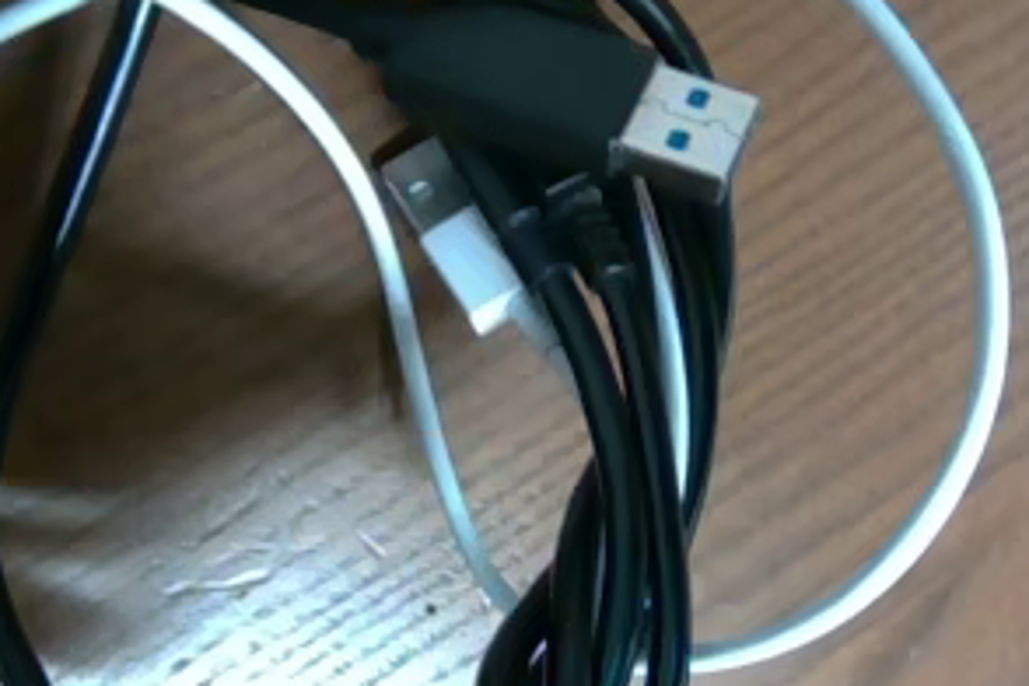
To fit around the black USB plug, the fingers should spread 1.5 cm.
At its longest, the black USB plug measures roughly 4.0 cm.
